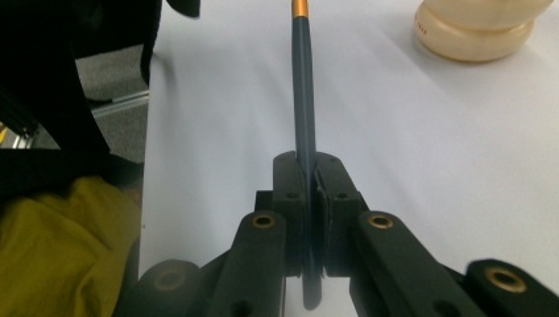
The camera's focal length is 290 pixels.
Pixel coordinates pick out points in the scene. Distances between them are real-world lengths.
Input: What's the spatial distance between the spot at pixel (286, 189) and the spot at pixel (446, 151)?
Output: I'd say 18.5 centimeters.
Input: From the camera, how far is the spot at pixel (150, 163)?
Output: Depth: 24.4 centimeters.
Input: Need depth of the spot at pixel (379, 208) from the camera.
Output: Somewhere near 19.7 centimeters.
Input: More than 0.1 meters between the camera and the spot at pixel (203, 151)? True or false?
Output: True
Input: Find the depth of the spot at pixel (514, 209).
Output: 18.7 centimeters.
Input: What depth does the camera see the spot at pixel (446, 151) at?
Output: The camera is 21.9 centimeters from the spot at pixel (446, 151).
